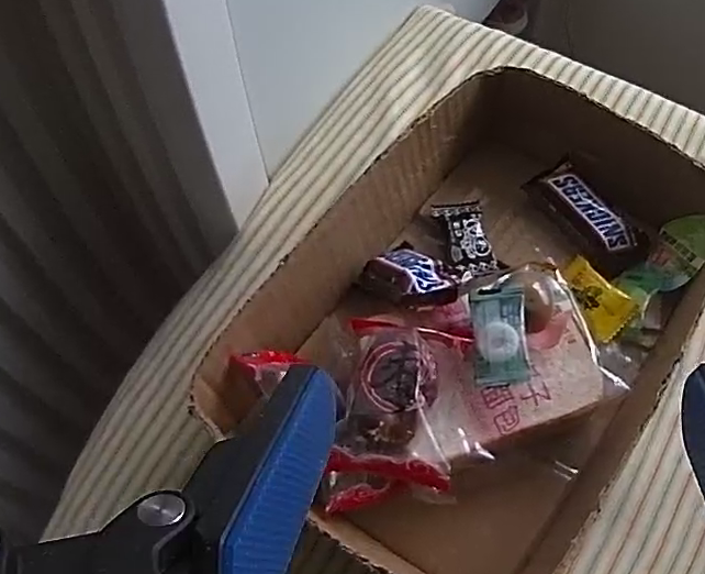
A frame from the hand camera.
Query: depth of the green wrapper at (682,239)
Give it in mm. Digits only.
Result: 342
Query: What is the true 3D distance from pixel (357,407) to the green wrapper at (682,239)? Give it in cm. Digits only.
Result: 20.5
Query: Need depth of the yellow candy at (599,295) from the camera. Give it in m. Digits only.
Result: 0.339
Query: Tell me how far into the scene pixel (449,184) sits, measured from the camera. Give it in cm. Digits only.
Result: 39.8
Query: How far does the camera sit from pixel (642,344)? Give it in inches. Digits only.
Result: 13.2
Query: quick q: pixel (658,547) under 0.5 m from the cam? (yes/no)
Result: yes
